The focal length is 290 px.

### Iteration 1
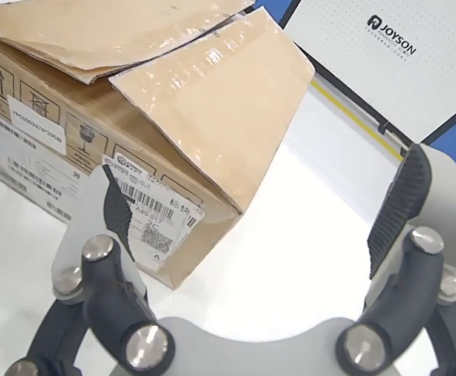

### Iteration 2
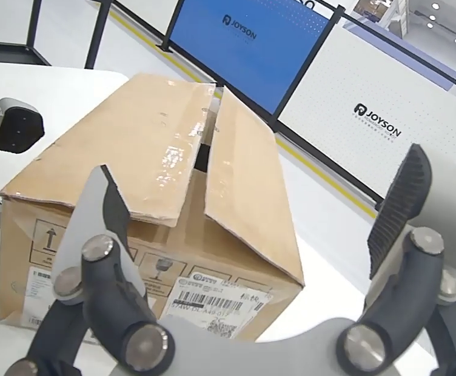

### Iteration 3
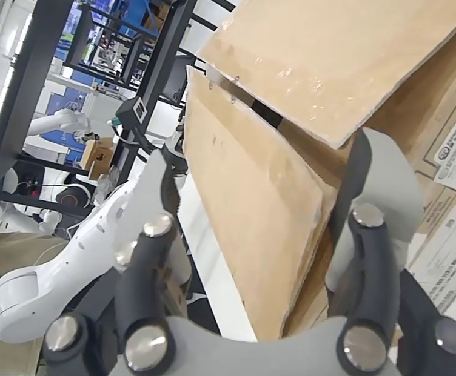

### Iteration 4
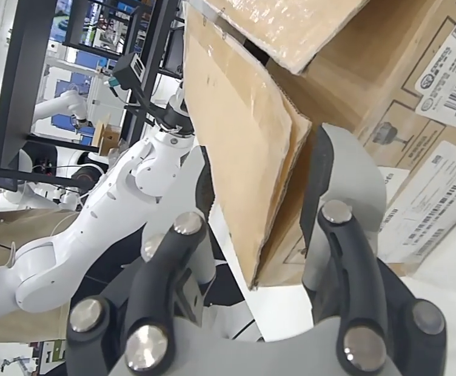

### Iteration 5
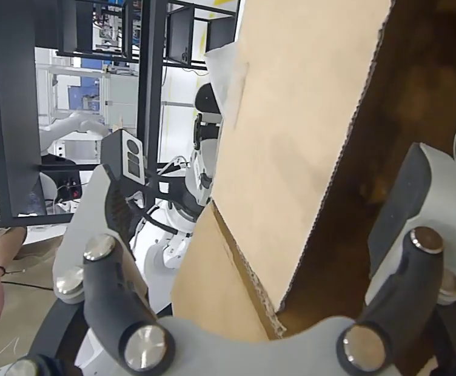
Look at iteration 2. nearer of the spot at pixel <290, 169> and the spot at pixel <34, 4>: spot at pixel <34, 4>
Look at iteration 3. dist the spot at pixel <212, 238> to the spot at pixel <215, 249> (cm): 2.6
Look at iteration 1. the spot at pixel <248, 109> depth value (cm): 26.2
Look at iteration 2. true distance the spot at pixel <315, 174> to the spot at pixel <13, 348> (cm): 221.6
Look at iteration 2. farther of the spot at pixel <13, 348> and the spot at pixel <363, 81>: spot at pixel <363, 81>
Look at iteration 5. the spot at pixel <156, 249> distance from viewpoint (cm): 44.4
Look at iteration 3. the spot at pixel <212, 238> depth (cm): 64.5
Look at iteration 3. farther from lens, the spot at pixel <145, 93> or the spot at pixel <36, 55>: spot at pixel <145, 93>
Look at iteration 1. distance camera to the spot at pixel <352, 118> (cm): 215.4
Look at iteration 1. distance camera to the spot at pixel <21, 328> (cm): 27.3
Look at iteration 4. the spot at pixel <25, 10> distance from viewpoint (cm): 69.4
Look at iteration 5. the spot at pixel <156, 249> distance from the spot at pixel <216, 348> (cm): 39.1
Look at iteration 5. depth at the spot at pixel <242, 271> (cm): 21.7
